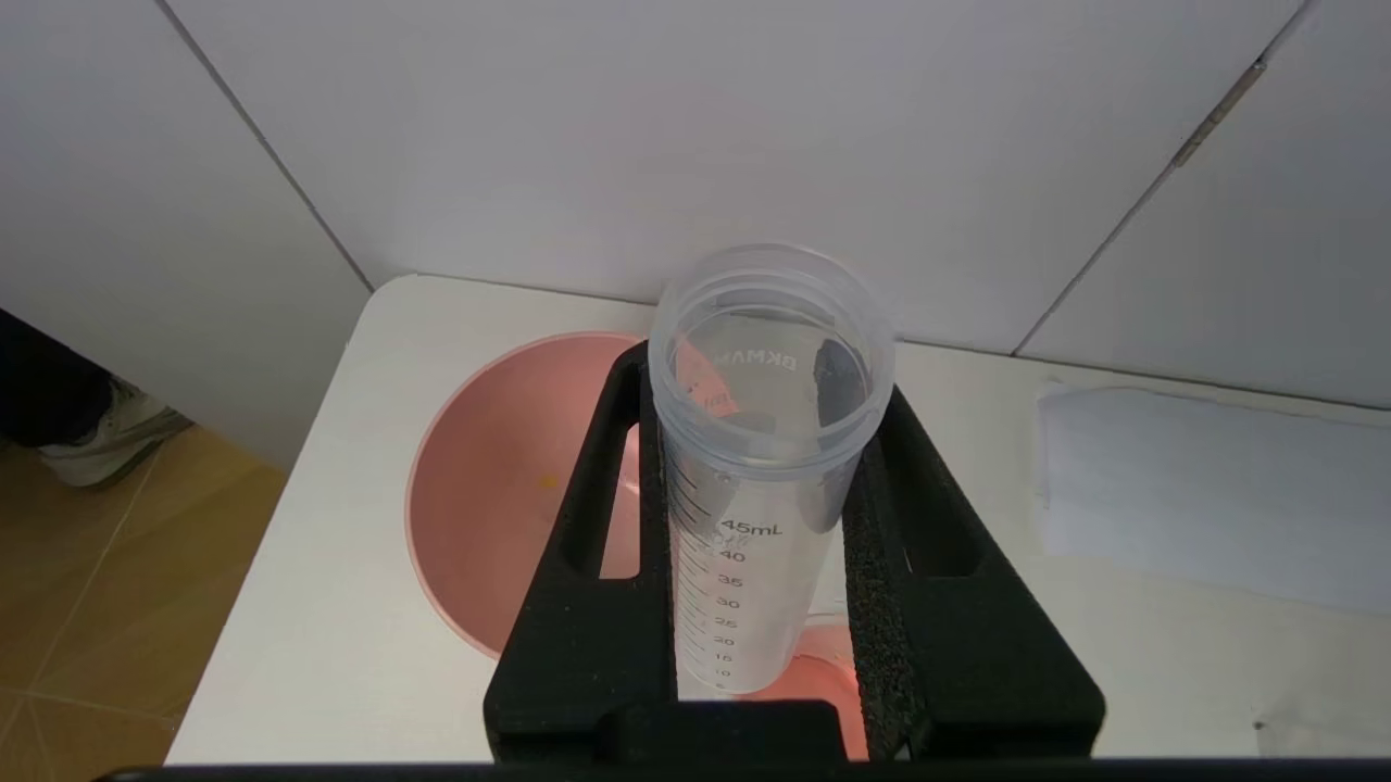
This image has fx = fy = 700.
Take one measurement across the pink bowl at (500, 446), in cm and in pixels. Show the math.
Actual span ≈ 12.8 cm
Opposite edges: (435, 606), (554, 337)
Apparent span = sqrt((554 - 435)^2 + (606 - 337)^2) = 294 px
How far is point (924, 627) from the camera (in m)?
0.072
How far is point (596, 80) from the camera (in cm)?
27.6
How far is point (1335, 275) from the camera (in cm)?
30.9
